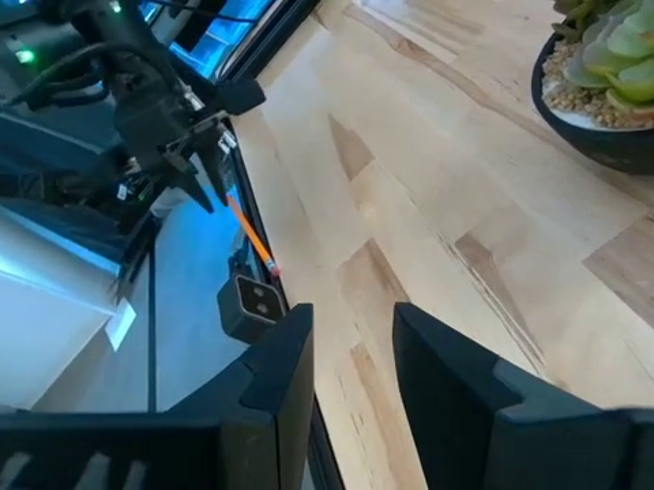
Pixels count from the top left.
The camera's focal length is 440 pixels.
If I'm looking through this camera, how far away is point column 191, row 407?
5.8cm
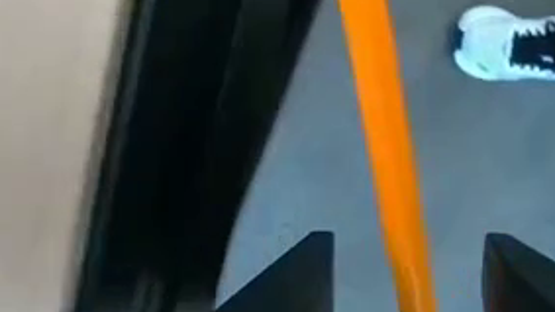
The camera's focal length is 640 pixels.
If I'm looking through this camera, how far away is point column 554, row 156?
105.0cm
